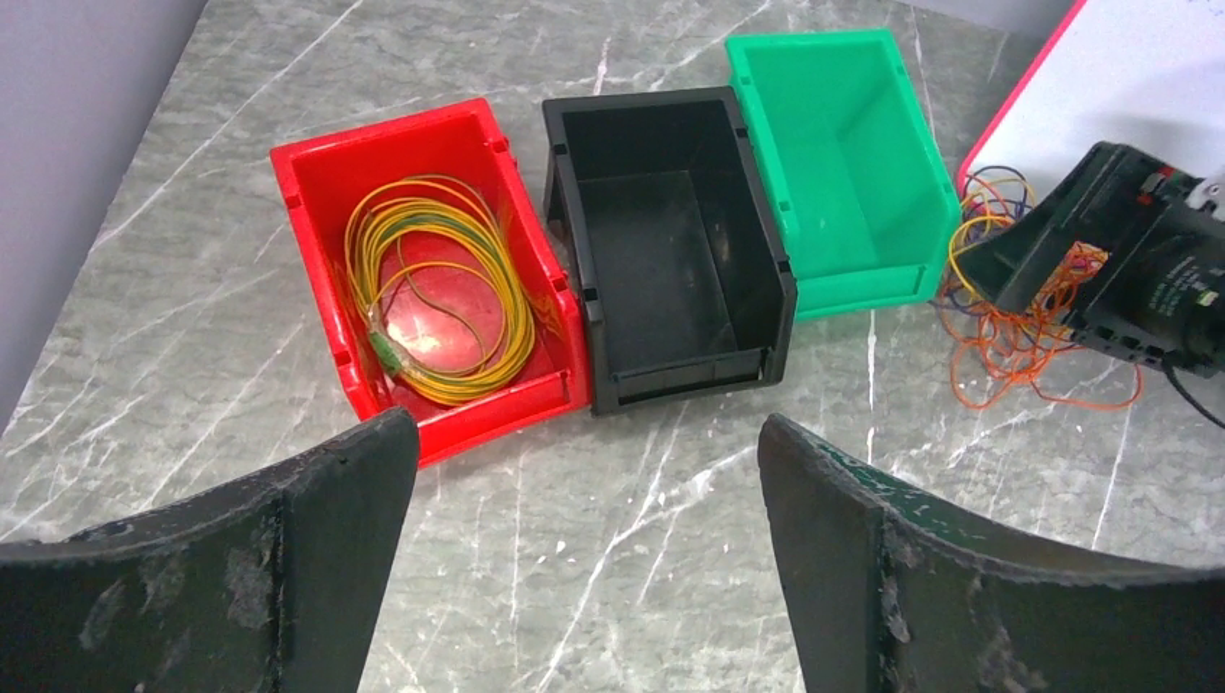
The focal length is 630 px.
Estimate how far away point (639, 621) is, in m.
0.359
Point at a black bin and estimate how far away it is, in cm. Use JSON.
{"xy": [656, 202], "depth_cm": 44.0}
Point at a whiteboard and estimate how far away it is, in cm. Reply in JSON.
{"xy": [1124, 78], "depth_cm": 42.5}
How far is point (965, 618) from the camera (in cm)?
6.3
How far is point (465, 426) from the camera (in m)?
0.339
